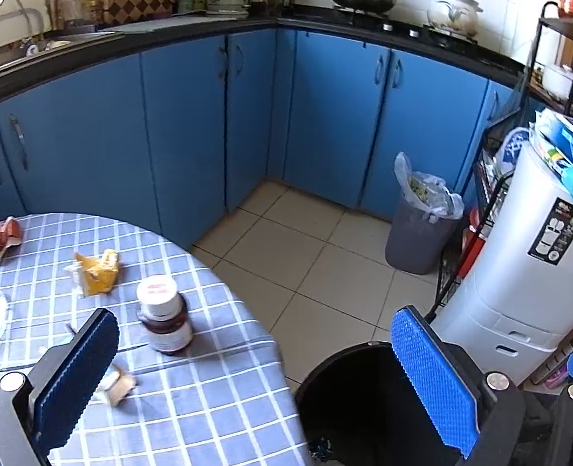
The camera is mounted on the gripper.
Prompt: Of point column 311, row 11 and point column 25, row 17, which is a longer way from the camera? Use a full sentence.
Response: Checking point column 311, row 11 against point column 25, row 17, the farther from the camera turns out to be point column 311, row 11.

Prompt: Length of the straight line joining point column 404, row 169 and point column 505, row 222 in cm? Use a full sentence.
Response: Taking depth into account, point column 404, row 169 and point column 505, row 222 are 51.5 centimetres apart.

Prompt: Could you figure out which of point column 294, row 335 and point column 499, row 194 is farther away? Use a full sentence.
Response: Comparing point column 499, row 194 and point column 294, row 335, the more distant object is point column 294, row 335.

Prompt: Can you see whether point column 505, row 222 or point column 312, row 6 is farther from the camera? Use a full sentence.
Response: Of point column 505, row 222 and point column 312, row 6, the one farther from the camera is point column 312, row 6.

Prompt: Judging from the image, how far is point column 25, row 17 from point column 499, row 194 in cm? Use a full sentence.
Response: As the crow flies, point column 25, row 17 to point column 499, row 194 is 139.6 centimetres.

